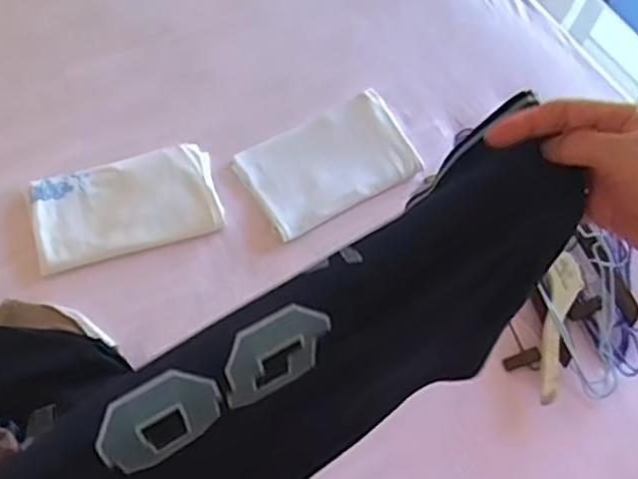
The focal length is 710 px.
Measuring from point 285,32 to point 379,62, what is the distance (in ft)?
0.517

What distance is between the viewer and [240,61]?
3.666 ft

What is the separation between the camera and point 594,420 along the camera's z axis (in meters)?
0.897

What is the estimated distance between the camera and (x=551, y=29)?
1.211 metres

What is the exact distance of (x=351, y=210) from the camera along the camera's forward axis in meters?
1.002

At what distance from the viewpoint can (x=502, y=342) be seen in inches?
36.75

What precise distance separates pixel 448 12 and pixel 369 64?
173 millimetres

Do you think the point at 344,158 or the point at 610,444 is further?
the point at 344,158

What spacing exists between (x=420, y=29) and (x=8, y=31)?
666mm

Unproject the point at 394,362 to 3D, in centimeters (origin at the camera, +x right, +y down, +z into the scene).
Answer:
(6.2, 10.1, 58.9)

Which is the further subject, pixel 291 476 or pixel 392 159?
pixel 392 159

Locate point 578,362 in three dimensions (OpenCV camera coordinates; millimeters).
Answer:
(331, 157, 913)

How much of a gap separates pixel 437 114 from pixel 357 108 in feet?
0.396

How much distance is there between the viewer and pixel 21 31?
1152 millimetres

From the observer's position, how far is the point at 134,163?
999mm

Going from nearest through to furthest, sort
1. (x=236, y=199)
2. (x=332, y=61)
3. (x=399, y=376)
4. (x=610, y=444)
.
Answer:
(x=399, y=376) → (x=610, y=444) → (x=236, y=199) → (x=332, y=61)

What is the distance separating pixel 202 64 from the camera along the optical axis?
112.3 centimetres

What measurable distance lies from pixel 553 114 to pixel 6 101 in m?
0.937

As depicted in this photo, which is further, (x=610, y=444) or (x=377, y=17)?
(x=377, y=17)

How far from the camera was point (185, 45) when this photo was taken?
1140 millimetres

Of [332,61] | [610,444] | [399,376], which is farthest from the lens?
[332,61]

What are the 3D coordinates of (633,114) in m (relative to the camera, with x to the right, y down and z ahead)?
(0.169, -0.067, 0.384)

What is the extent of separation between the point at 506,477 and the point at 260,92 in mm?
641
